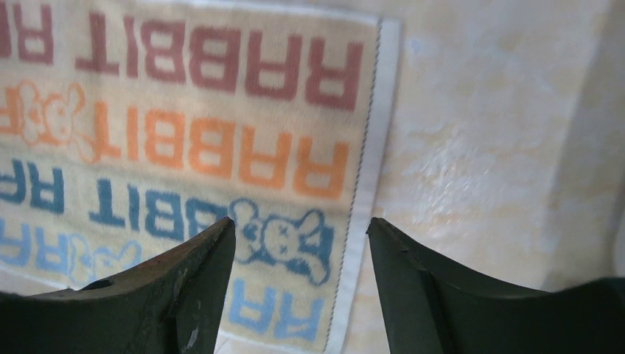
[request] How far back from the lens is the surface at (408, 92) in cm? Roughly is fine.
[reply] 20 cm
[request] How far back from the lens is the surface at (609, 113) in cm? Roughly is fine.
[reply] 18 cm
[request] How far back from the lens is the surface at (1, 147) in cm? Roughly is fine.
[reply] 27 cm
[request] How far back from the lens is the surface at (144, 317) in cm? Roughly is fine.
[reply] 6 cm
[request] How far back from the lens is the surface at (167, 217) in cm? Roughly is fine.
[reply] 26 cm
